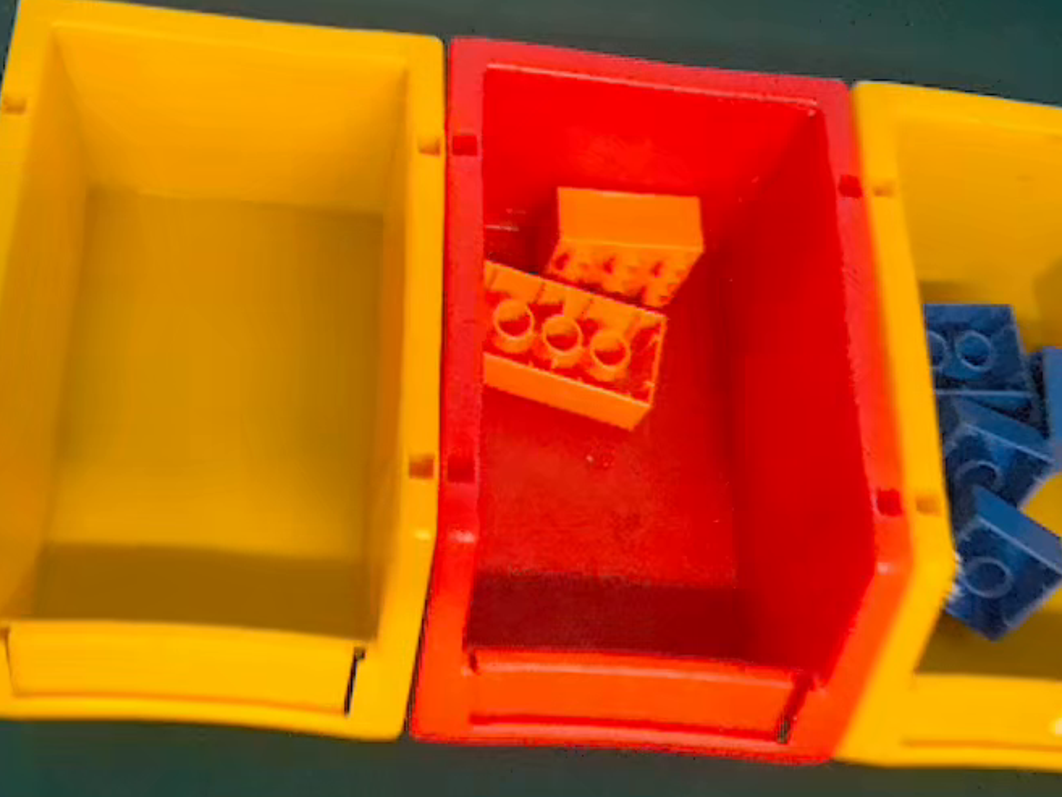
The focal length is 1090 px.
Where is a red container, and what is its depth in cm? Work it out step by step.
Location: (842, 380)
Opposite edges: (442, 390), (892, 417)
Size in pixels = √((892 − 442)² + (417 − 390)²) = 451 px
True size ≈ 11.9 cm
Distance from the camera = focal length × true size ÷ size in pixels = 1090 × 11.9 ÷ 451 = 28.8 cm
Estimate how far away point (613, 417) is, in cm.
35.3
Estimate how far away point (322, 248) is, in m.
0.37
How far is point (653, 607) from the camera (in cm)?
34.2
